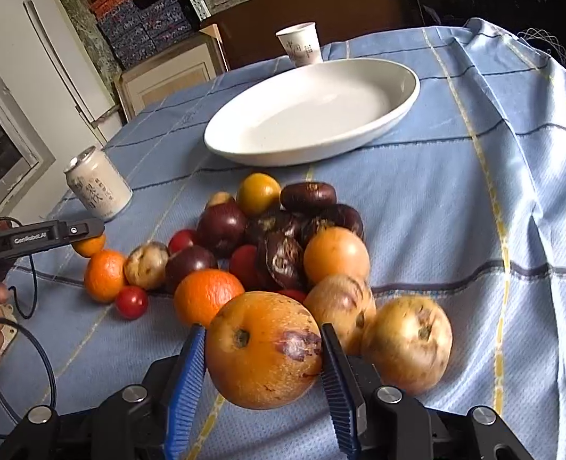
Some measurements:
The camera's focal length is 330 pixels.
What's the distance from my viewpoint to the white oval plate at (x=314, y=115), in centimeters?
38.1
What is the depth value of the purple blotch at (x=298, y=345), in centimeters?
9.6
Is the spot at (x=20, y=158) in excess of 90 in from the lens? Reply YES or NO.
NO
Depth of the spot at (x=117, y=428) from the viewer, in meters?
0.056
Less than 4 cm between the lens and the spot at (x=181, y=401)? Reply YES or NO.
NO
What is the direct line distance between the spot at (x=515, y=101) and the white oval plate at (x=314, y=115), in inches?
9.6
